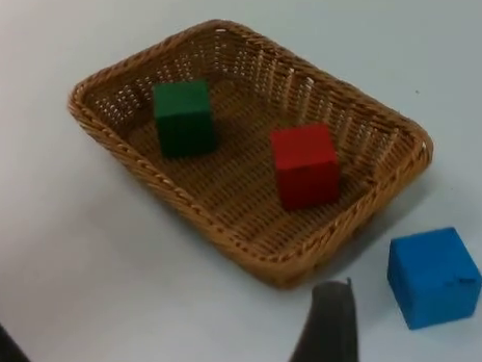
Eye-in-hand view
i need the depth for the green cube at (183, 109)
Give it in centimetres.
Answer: 55.5 cm
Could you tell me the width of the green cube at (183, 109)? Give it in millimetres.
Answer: 48 mm
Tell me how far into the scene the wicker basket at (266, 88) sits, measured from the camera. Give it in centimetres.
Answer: 63.0 cm
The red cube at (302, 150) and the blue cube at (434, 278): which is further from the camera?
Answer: the red cube
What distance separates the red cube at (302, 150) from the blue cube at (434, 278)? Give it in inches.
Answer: 5.8 in
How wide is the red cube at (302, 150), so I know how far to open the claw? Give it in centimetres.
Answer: 4.9 cm
